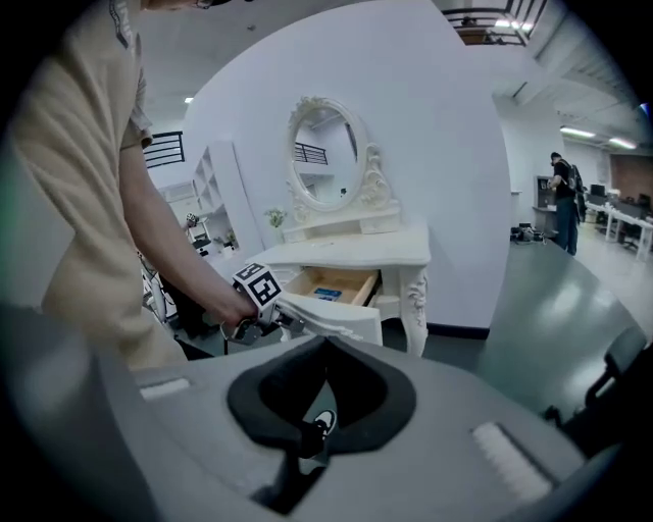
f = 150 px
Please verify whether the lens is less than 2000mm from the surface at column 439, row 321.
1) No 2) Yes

2)

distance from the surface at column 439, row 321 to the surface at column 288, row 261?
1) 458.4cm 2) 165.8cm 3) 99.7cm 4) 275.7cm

3)

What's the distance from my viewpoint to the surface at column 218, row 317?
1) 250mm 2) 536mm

1)

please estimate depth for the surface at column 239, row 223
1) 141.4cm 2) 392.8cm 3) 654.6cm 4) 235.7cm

1)

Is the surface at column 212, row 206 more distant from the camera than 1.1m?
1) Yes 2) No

1)

